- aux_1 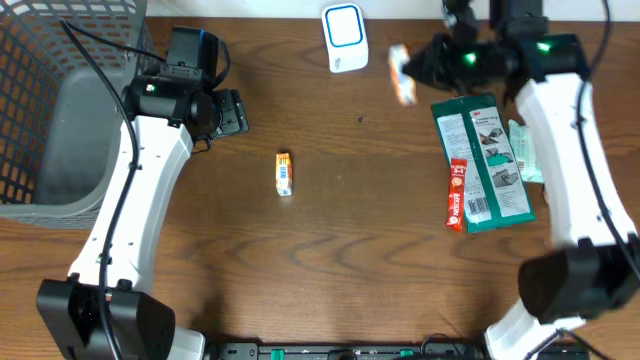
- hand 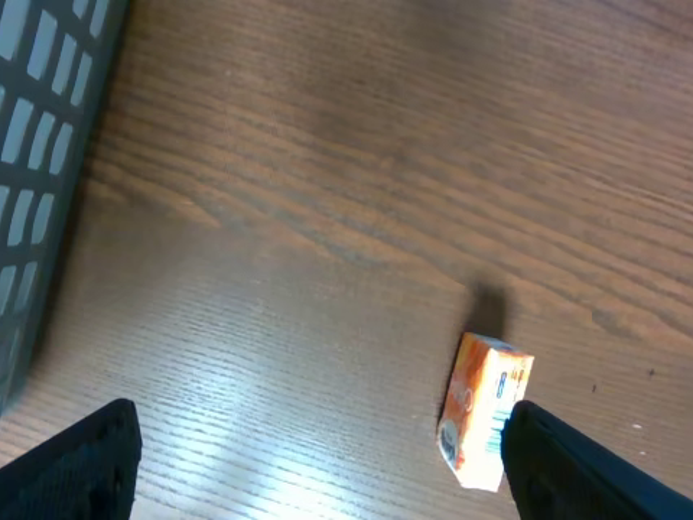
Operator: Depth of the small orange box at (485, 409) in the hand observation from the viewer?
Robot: 0.248 meters
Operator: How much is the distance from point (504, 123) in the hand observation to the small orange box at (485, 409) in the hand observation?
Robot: 0.172 meters
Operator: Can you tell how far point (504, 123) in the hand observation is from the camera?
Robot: 0.298 meters
